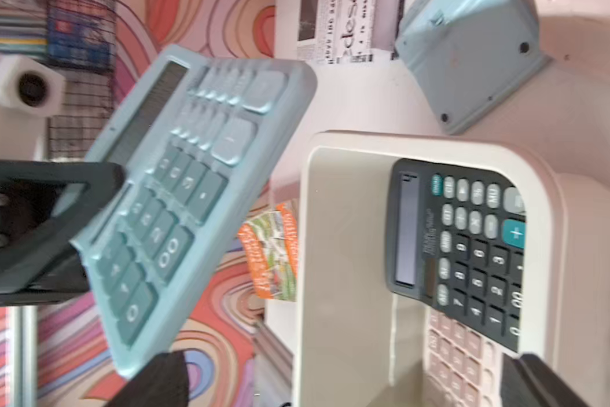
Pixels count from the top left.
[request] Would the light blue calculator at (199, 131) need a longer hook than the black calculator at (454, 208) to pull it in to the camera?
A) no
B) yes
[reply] A)
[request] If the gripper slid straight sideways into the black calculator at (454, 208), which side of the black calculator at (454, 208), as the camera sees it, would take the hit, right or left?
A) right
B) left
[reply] B)
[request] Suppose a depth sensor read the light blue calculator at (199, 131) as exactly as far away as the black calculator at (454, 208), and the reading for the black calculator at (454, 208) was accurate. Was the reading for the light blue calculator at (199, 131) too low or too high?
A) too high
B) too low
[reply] A)
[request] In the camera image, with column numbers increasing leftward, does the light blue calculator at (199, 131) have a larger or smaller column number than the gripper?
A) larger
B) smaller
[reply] A)
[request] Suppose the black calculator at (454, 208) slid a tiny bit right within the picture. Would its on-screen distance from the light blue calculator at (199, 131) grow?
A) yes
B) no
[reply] A)
